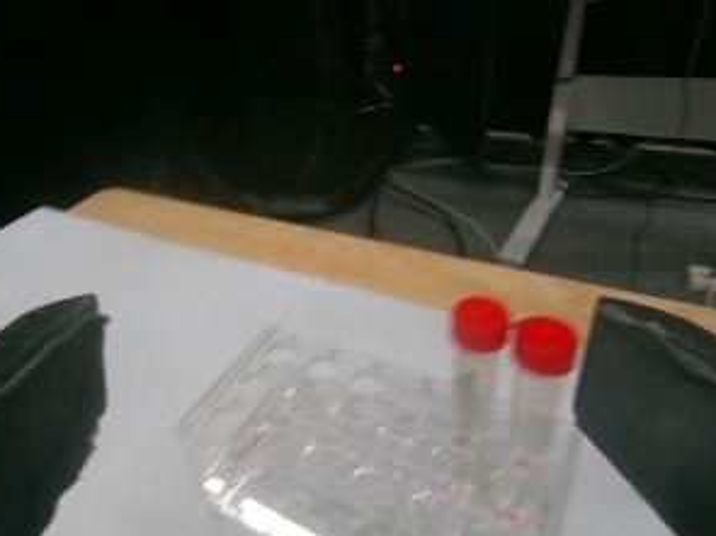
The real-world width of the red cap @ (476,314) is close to 1.9 centimetres.
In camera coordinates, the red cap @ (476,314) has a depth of 18.9 centimetres.
